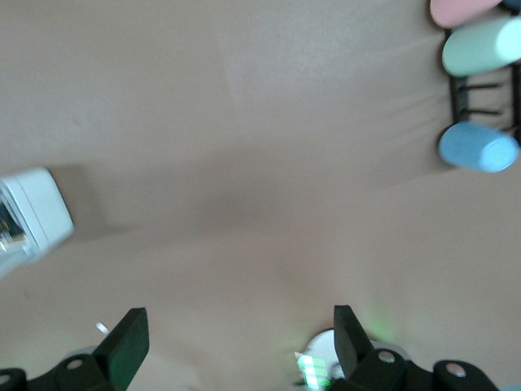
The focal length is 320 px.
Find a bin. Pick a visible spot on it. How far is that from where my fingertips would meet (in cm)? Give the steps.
Where the fingertips would meet: pixel (241, 311), depth ~ 16.4 cm
Bin: pixel (29, 213), depth ~ 54.5 cm
Forward = object depth - fingertip depth = 54.5 - 16.4 = 38.1 cm
Right of the fingertips ~ -39.6 cm
Down from the fingertips ~ -3.1 cm
Distance = sqrt(forward**2 + right**2 + down**2) = sqrt(38.1**2 + (-39.6)**2 + (-3.1)**2) = 55.0 cm
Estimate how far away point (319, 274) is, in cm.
69.3
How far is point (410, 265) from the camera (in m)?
0.68
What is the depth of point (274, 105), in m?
0.58
